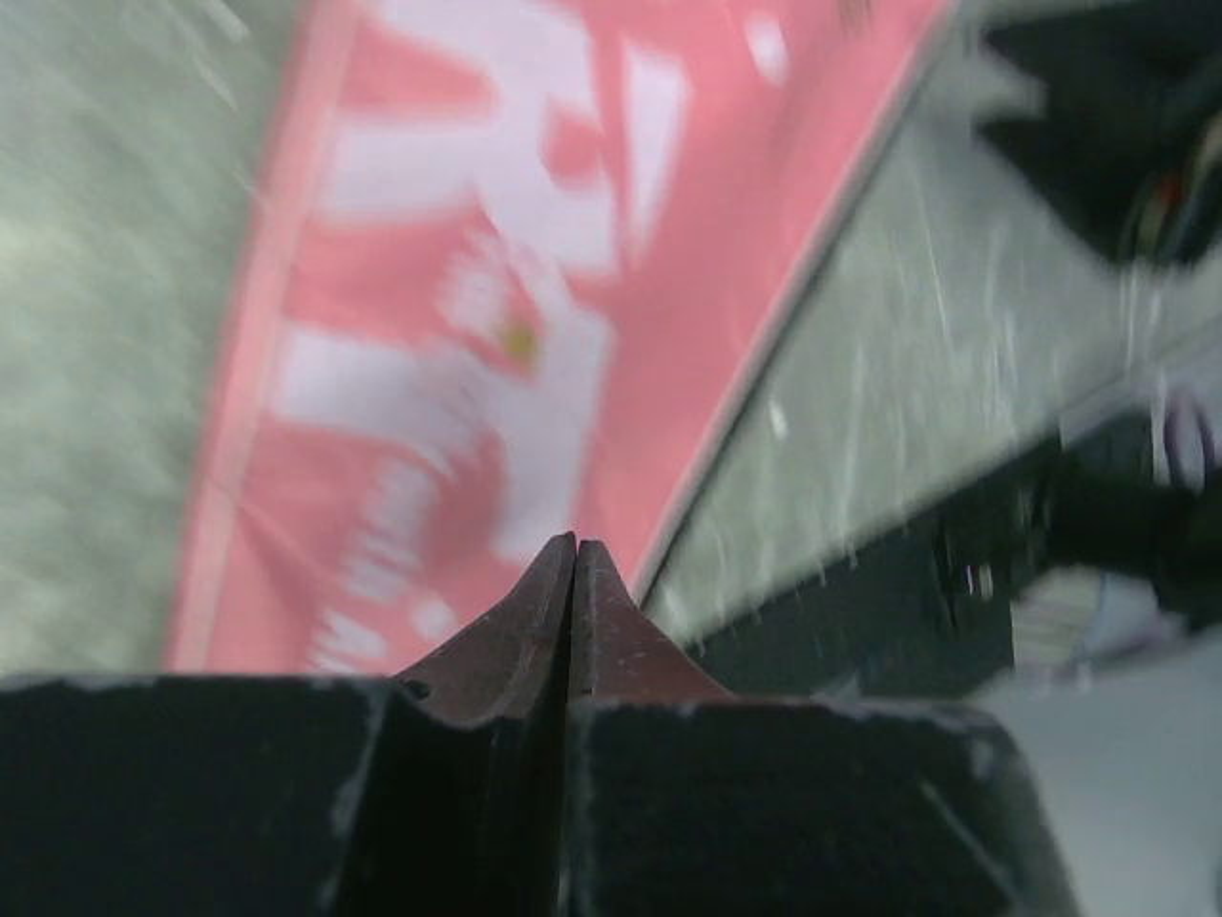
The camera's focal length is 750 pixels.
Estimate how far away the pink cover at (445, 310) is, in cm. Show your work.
Physical size ≈ 19.4 cm
Edges: (248, 269), (750, 374)
Apparent size = √((750 - 248)² + (374 - 269)²) = 513 px
Distance from the camera = focal length × physical size / apparent size = 750 × 19.4 / 513 = 28.4 cm
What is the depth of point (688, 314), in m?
0.297
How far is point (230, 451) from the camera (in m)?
0.225
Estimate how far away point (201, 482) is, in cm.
22.2
